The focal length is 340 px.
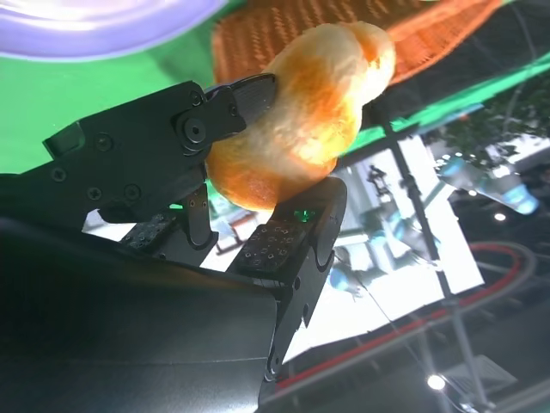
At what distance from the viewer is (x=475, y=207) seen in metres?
5.448

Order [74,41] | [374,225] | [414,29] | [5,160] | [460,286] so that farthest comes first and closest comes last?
1. [460,286]
2. [374,225]
3. [5,160]
4. [414,29]
5. [74,41]

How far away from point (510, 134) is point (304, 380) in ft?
12.145

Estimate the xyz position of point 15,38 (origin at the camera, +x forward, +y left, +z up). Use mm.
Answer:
(197, 157, 99)

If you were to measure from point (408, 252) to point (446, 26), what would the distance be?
4.959 ft

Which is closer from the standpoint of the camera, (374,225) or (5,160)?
(5,160)

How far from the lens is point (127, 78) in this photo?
0.322m

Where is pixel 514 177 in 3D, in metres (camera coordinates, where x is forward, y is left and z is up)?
(1.103, -0.785, 0.093)

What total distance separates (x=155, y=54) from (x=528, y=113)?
4386mm

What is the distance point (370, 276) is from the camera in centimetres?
172.1

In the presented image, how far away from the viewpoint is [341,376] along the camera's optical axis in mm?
3951

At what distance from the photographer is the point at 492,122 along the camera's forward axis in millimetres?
3635

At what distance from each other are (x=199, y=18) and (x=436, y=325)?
14.274 ft

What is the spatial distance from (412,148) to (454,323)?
1.254m

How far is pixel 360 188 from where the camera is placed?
5.365 feet

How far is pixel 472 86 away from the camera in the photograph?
35.03 inches

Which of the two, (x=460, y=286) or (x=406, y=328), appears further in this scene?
(x=406, y=328)

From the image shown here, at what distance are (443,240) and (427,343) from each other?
254.8cm

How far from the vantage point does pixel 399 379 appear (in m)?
3.519

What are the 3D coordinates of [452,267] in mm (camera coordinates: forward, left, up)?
(1934, -1010, -358)

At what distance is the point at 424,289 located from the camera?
195.8 centimetres

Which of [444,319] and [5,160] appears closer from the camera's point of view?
[5,160]

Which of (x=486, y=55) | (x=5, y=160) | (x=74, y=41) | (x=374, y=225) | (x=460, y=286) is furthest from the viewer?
(x=460, y=286)
